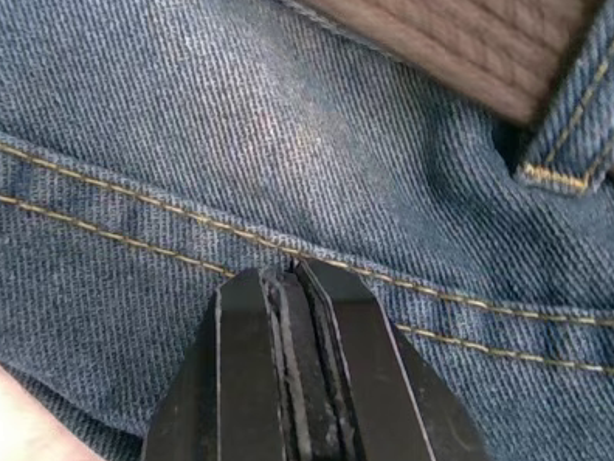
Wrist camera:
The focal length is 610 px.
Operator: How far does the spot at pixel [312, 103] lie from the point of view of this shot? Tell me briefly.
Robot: 4.0 in, roughly.
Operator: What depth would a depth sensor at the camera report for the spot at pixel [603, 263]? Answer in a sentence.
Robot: It's roughly 3.9 in from the lens.
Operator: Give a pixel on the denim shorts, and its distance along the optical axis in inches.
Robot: [138, 128], 3.7 in
